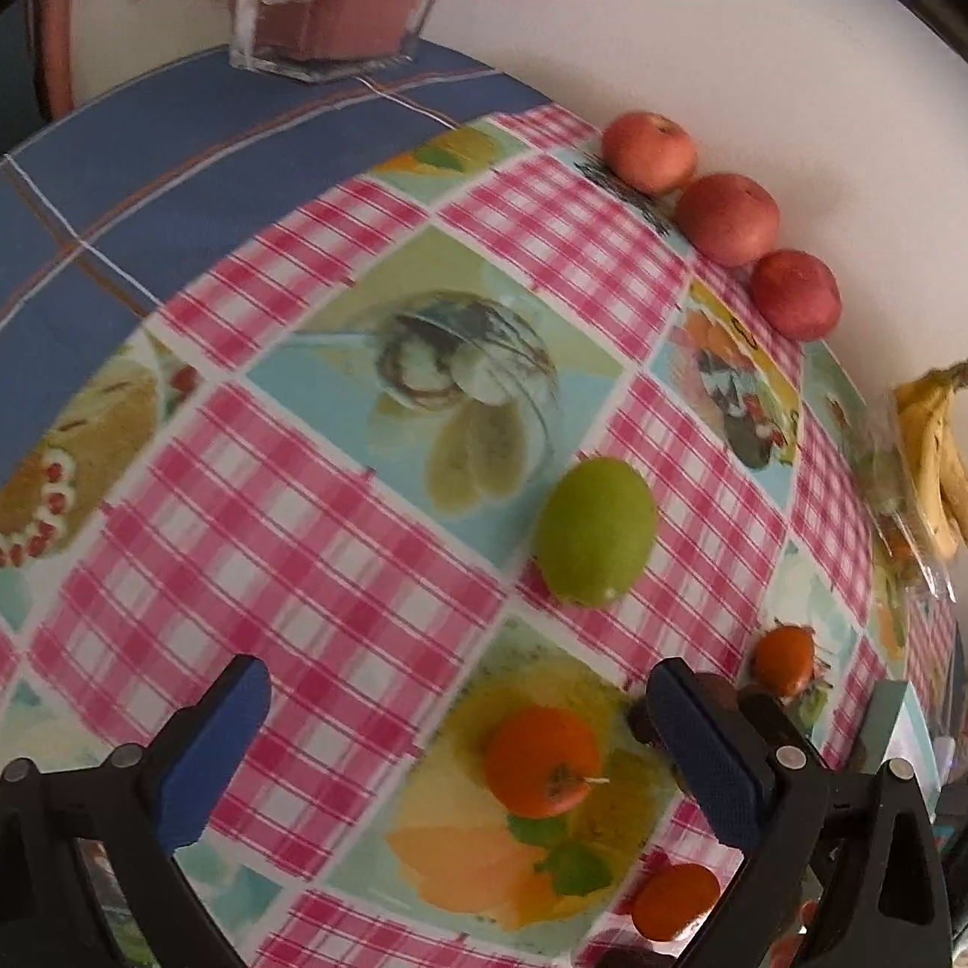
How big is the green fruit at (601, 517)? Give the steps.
True span ≈ 4.7 cm
Edges: (570, 601), (623, 461)
Span in the image = √((623 − 570)² + (601 − 461)²) = 150 px
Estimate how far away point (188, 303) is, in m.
0.139
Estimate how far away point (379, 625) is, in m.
0.137
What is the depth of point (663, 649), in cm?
16.6
